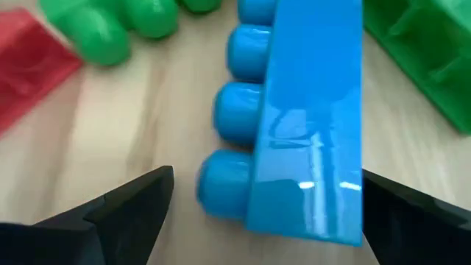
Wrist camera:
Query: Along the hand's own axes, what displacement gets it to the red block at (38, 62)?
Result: 117 mm left, 47 mm up, 37 mm forward
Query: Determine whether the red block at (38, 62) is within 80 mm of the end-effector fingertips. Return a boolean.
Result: false
